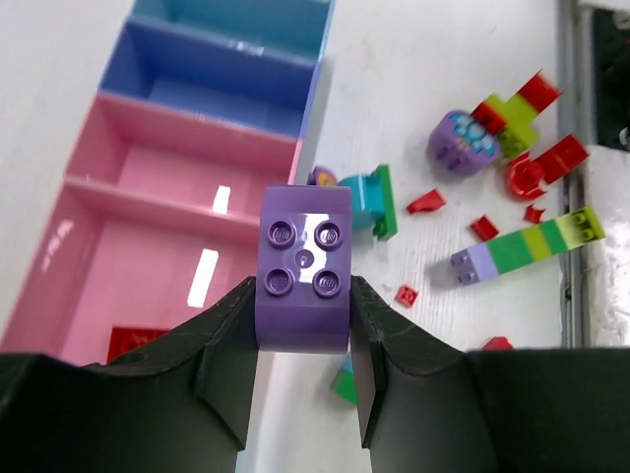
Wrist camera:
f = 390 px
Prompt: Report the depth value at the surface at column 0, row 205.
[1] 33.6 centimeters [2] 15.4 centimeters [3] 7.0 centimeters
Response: 1

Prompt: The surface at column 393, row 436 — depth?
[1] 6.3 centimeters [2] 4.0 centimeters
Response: 1

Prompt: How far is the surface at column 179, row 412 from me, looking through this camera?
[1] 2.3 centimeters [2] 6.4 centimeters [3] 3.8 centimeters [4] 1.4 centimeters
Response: 2

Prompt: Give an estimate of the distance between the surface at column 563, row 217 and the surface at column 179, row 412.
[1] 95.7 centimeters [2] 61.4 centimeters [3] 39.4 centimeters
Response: 3

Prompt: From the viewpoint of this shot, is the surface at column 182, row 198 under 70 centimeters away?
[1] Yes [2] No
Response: 1

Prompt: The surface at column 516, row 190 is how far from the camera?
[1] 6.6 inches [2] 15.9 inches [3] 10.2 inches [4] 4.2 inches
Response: 2

